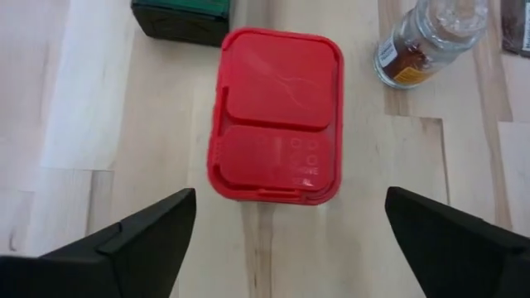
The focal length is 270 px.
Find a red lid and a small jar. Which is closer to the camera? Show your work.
Red lid: pixel (277, 136), depth ~ 9.4 cm
Small jar: pixel (440, 29), depth ~ 14.0 cm
Depths: 9.4 < 14.0
Closer: red lid
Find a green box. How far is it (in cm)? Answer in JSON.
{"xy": [192, 21], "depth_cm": 16.1}
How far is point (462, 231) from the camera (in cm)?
6.9
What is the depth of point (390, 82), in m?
0.19
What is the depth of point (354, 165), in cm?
17.8
